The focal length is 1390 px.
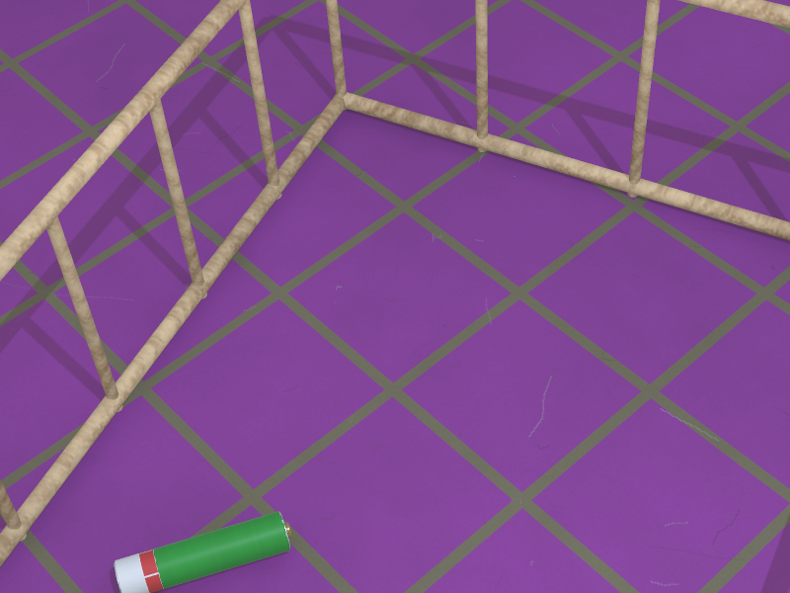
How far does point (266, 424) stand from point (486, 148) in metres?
0.124

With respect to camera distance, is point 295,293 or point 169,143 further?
point 295,293

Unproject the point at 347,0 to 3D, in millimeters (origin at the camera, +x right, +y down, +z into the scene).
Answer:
(-18, -109, 512)

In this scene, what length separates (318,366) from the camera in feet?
1.318

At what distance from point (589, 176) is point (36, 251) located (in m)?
0.176

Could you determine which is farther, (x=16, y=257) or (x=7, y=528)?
(x=7, y=528)

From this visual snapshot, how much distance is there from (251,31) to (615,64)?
0.145m

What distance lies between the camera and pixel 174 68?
0.364m

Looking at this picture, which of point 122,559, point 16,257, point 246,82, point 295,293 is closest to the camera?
point 16,257

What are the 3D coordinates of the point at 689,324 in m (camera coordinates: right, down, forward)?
(0.086, 0.008, 0.404)

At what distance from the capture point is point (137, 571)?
35.0cm

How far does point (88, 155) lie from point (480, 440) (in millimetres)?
130

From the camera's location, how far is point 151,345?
15.84 inches

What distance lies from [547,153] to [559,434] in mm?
105

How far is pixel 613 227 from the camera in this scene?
0.431m

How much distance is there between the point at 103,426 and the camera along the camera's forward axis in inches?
15.24

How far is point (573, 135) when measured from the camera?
0.459 meters

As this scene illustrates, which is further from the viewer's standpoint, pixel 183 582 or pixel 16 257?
pixel 183 582

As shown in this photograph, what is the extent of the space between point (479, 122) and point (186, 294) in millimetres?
110

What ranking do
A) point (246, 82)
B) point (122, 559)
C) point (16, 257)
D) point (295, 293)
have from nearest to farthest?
point (16, 257), point (122, 559), point (295, 293), point (246, 82)

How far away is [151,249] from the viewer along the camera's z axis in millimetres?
436

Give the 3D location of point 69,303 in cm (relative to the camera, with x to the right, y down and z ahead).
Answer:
(-9.9, 0.2, 42.3)

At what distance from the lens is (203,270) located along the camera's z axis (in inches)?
16.55
